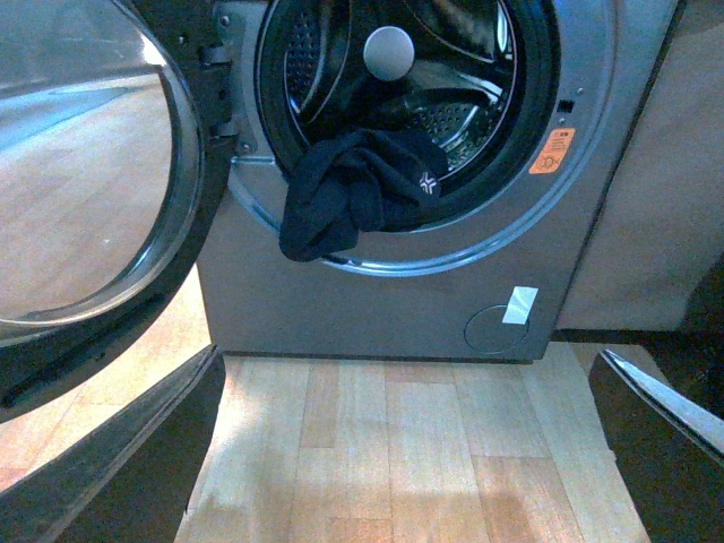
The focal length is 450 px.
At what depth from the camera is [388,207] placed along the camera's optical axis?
0.639 meters

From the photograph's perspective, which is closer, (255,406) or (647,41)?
(647,41)

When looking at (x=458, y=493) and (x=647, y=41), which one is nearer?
(x=647, y=41)

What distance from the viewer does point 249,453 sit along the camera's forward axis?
715 millimetres

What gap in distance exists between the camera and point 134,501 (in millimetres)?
69

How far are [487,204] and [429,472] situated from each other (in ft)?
1.393

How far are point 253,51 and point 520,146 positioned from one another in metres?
0.373

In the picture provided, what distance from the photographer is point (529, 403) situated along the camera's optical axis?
826mm

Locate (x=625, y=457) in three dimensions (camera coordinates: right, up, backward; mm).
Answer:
(51, -35, -87)

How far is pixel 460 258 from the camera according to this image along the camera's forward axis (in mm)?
717

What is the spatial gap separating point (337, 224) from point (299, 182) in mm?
78

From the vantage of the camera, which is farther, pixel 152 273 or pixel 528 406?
pixel 528 406

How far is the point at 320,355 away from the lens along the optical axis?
89.1 centimetres

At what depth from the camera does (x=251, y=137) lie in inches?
24.19

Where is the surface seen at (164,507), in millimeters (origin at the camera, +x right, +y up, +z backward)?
(-34, -40, -77)

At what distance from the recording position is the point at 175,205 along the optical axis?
1.721 feet

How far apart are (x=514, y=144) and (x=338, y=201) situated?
257 millimetres
